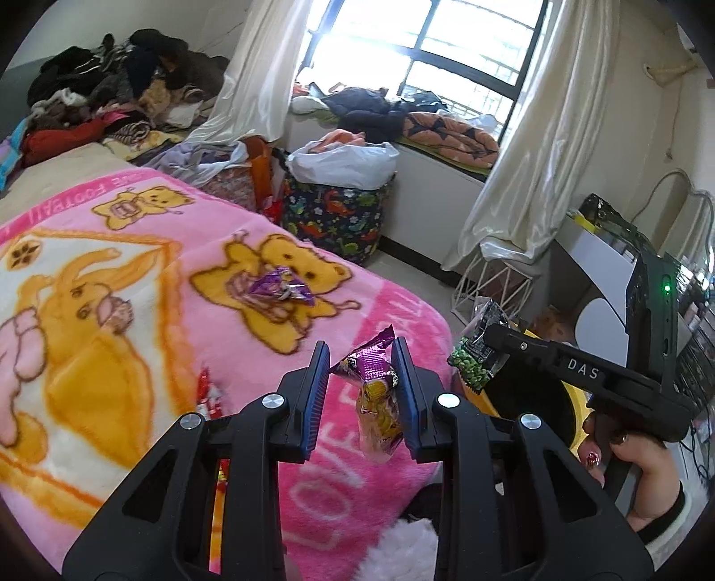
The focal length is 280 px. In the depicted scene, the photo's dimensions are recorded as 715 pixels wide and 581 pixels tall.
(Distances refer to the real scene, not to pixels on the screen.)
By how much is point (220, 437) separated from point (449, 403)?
66 mm

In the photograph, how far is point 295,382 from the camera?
0.089 m

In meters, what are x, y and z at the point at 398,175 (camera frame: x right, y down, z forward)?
(0.234, -0.613, 1.455)

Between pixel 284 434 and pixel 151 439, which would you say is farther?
pixel 151 439

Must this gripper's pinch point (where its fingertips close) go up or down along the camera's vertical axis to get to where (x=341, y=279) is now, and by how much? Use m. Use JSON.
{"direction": "up", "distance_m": 0.042}

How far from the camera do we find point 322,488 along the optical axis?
0.170m

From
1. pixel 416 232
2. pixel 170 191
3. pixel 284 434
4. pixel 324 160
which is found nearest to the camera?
pixel 284 434

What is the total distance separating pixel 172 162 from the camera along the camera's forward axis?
0.999 metres

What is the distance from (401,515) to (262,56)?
1950mm

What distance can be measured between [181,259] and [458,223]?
1.406 meters

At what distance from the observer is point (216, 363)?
229 millimetres

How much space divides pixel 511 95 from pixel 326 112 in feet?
4.674

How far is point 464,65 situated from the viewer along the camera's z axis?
1.514 metres

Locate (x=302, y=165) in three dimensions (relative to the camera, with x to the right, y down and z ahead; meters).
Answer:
(-0.230, -0.499, 1.063)

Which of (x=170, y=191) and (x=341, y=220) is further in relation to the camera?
(x=341, y=220)

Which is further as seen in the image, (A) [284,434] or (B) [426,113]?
(B) [426,113]

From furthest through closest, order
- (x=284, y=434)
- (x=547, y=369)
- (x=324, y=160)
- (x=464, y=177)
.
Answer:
(x=464, y=177), (x=324, y=160), (x=547, y=369), (x=284, y=434)

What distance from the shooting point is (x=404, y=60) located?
166.7 cm

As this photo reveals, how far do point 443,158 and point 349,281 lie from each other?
48.11 inches

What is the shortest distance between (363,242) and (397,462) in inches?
45.43

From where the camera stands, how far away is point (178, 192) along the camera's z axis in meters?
0.508

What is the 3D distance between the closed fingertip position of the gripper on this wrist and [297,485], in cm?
13.2

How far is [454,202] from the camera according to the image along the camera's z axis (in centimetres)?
138.6

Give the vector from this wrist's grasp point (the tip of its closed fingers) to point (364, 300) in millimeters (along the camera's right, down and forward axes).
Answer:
(11, -12, 267)

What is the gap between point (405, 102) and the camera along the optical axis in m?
1.353

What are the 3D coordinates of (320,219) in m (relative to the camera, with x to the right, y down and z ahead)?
(-0.168, -0.294, 1.222)

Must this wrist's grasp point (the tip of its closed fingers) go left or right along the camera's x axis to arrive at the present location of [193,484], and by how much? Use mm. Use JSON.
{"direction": "left", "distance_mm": 37}
